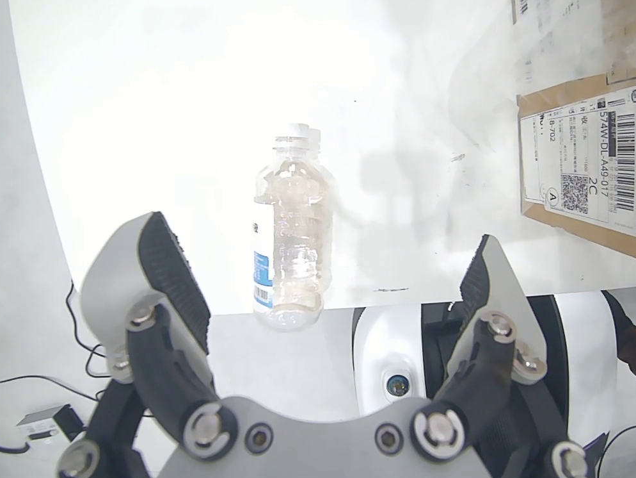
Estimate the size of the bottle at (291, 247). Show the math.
Real size ≈ 18.8 cm
Edge pixels: (291, 124), (291, 330)
Size in the image = 330 - 124 = 206 px
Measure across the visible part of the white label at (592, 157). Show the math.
Real size ≈ 8.2 cm
Edge pixels: (591, 223), (593, 98)
Size in the image = sqrt((593 - 591)^2 + (223 - 98)^2) = 125 px
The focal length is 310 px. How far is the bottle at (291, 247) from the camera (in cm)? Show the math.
Depth = focal length * real size / size in the image = 310 * 18.8 / 206 = 28.3 cm
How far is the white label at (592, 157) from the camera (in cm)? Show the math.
Depth = focal length * real size / size in the image = 310 * 8.2 / 125 = 20.3 cm
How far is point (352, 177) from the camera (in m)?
0.297
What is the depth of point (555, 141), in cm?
23.3
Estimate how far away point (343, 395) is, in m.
1.075
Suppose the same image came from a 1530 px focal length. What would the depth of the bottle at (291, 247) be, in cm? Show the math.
Depth = focal length * real size / size in the image = 1530 * 18.8 / 206 = 139.6 cm
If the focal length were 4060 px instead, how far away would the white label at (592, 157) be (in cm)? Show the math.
Depth = focal length * real size / size in the image = 4060 * 8.2 / 125 = 266.3 cm
